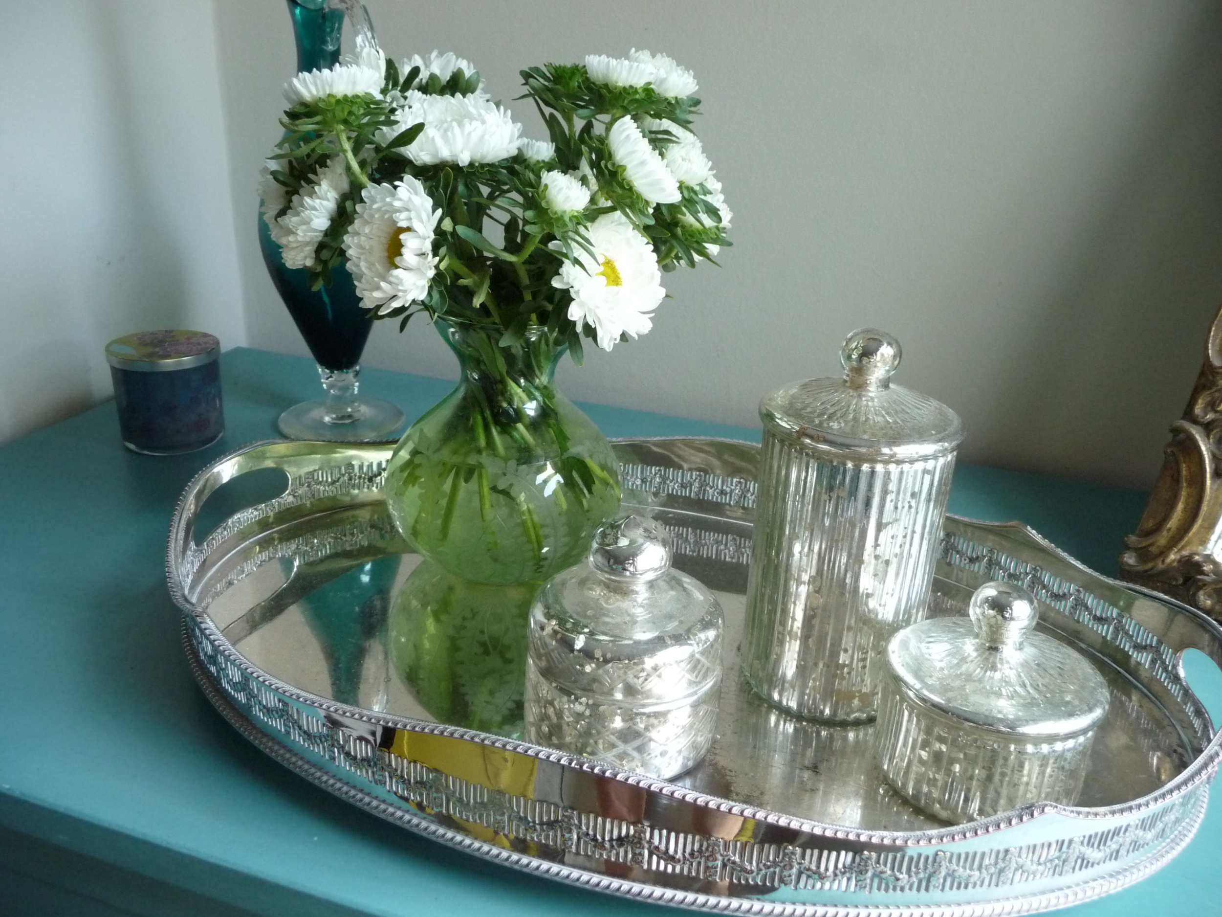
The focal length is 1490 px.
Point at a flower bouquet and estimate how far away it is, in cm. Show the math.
Location: (499, 270)
Edge pixels: (466, 61), (528, 578)
Size in the image = sqrt((528 - 466)^2 + (578 - 61)^2) = 521 px
Real size: about 24.8 cm
Distance from the camera = focal length * real size / size in the image = 1490 * 24.8 / 521 = 70.9 cm
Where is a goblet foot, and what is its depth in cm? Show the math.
Location: (341, 413)
Edge pixels: (280, 414), (402, 412)
Size in the image = sqrt((402 - 280)^2 + (414 - 412)^2) = 122 px
Real size: about 8.6 cm
Distance from the camera = focal length * real size / size in the image = 1490 * 8.6 / 122 = 105.0 cm
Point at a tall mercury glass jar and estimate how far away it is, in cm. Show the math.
Location: (842, 531)
Edge pixels: (805, 714), (883, 333)
Size in the image = sqrt((883 - 805)^2 + (714 - 333)^2) = 389 px
Real size: about 18.5 cm
Distance from the camera = focal length * real size / size in the image = 1490 * 18.5 / 389 = 70.9 cm
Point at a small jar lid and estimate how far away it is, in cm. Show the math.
Location: (1000, 669)
Edge pixels: (892, 637), (1107, 703)
Size in the image = sqrt((1107 - 892)^2 + (703 - 637)^2) = 225 px
Real size: about 9.9 cm
Distance from the camera = focal length * real size / size in the image = 1490 * 9.9 / 225 = 65.6 cm
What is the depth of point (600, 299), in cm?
67.6
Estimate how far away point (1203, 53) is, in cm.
88.6
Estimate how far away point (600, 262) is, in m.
0.68
